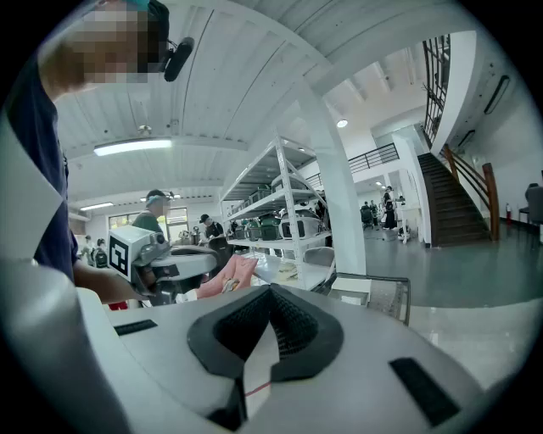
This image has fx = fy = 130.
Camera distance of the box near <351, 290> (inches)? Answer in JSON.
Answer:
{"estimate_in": 26.5}
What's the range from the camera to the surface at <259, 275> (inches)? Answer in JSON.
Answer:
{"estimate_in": 55.4}
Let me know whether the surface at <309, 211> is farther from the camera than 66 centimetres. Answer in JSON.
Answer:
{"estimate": true}
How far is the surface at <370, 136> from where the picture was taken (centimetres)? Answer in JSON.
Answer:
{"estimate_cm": 415.4}
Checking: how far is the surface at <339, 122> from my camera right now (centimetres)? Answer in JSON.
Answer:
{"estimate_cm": 414.8}
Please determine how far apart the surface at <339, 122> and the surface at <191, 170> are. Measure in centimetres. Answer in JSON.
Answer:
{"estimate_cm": 559.9}
